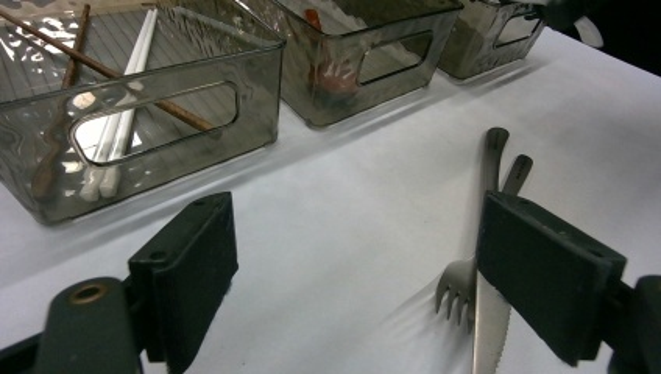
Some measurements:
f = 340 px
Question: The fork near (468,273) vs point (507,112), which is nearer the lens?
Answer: It looks like the fork near (468,273) is nearer.

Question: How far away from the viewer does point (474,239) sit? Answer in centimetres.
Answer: Roughly 22.0 centimetres from the viewpoint.

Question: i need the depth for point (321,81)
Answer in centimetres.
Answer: 23.5 centimetres or so.

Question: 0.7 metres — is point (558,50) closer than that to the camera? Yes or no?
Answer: yes

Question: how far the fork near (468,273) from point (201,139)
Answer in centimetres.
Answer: Close to 17.8 centimetres.

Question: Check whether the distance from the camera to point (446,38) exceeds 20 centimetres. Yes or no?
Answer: yes

